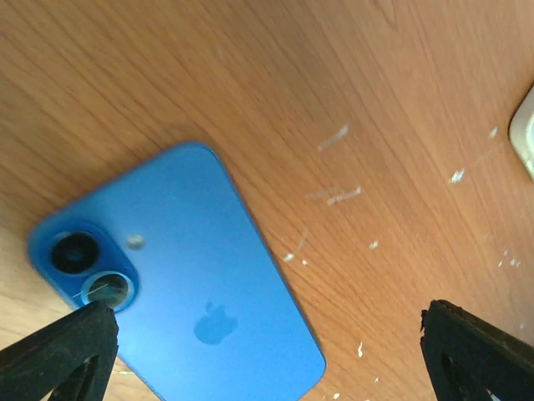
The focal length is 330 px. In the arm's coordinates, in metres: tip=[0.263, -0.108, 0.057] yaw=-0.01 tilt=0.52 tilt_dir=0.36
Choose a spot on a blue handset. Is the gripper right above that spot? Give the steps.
Blue handset: pixel (193, 276)
Spot straight below the gripper: (218, 264)
Error right in the image ≈ -0.011 m
Error up in the image ≈ -0.002 m
Image right, in the arm's axes = (cos(yaw), sin(yaw)) = (cos(-0.01), sin(-0.01)) = (1.000, -0.010)
Image up, in the arm's axes = (-sin(yaw), cos(yaw)) = (0.010, 1.000)
Move = error right * image right + error up * image up = -0.011 * (1.000, -0.010) + (-0.002) * (0.010, 1.000) = (-0.011, -0.002) m
Target = tip + move = (0.263, -0.108) + (-0.011, -0.002) = (0.252, -0.110) m
Length of the move = sqrt((-0.011)^2 + (-0.002)^2) = 0.011 m
Lined up (within 0.02 m)? 0.011 < 0.02, so yes
